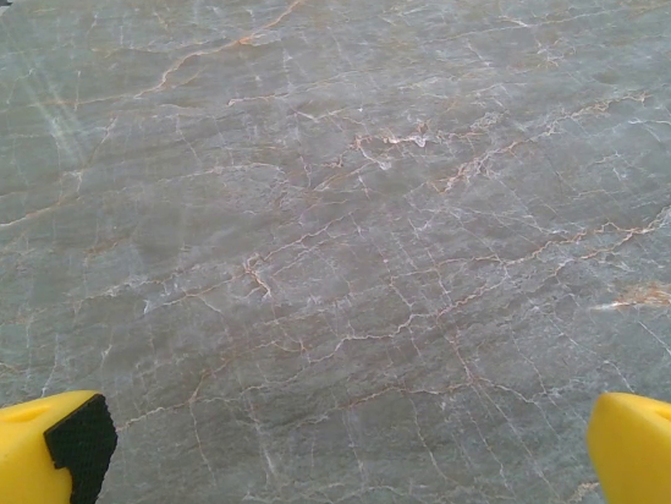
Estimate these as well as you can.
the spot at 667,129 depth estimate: 23.9 cm
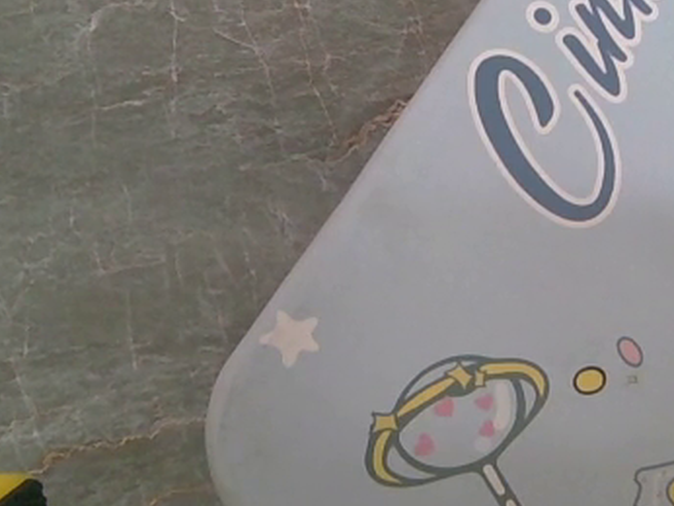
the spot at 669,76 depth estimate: 9.4 cm
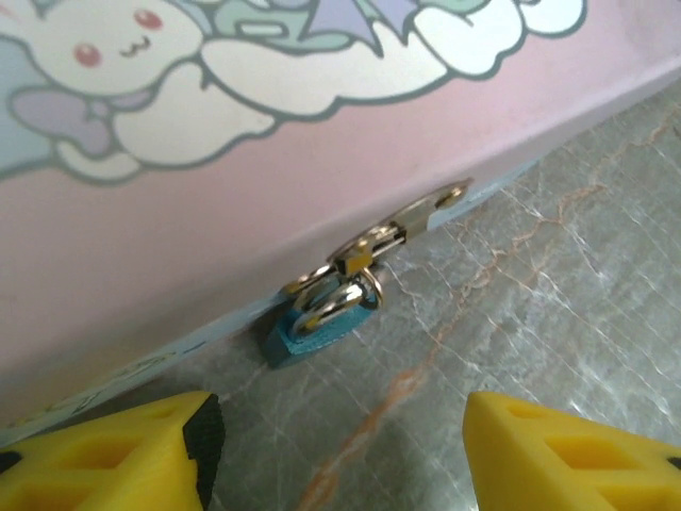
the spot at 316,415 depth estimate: 10.3 cm
